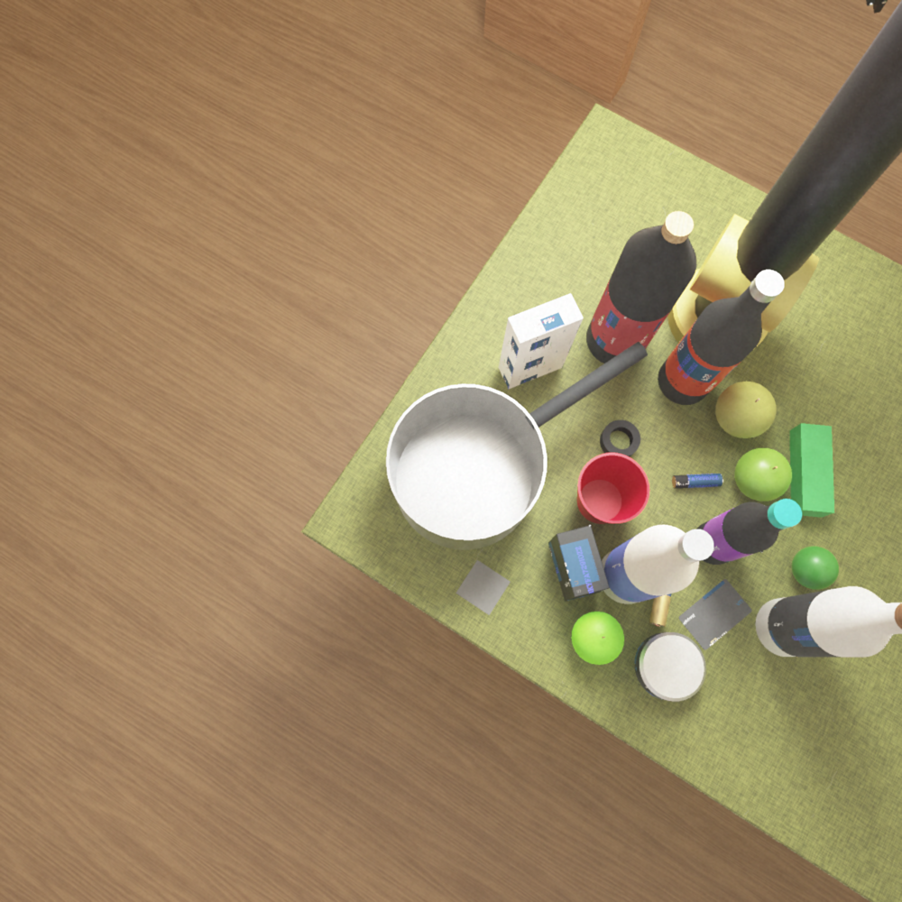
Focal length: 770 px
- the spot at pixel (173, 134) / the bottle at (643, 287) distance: 59.7 inches
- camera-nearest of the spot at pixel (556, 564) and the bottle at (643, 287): the bottle at (643, 287)
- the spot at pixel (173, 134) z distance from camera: 76.2 inches
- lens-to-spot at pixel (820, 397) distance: 43.6 inches
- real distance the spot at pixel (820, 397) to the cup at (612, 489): 13.3 inches
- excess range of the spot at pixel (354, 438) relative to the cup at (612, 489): 26.4 inches
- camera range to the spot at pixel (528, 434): 40.0 inches
